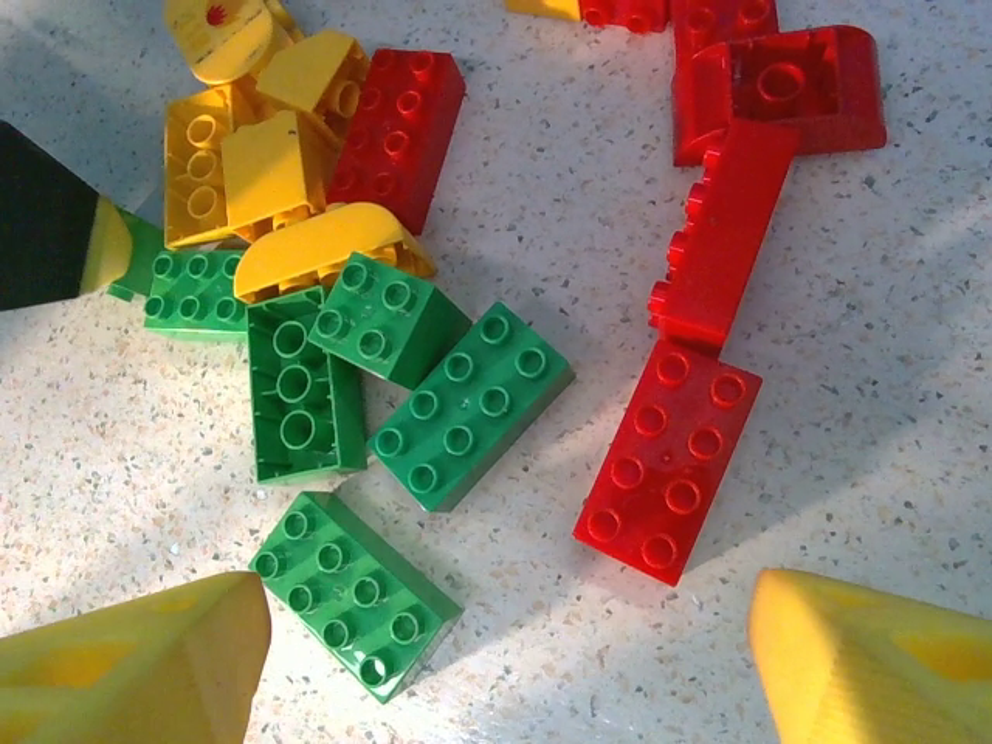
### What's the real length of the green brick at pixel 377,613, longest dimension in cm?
6.2 cm.

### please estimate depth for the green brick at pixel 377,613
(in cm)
18.3 cm.

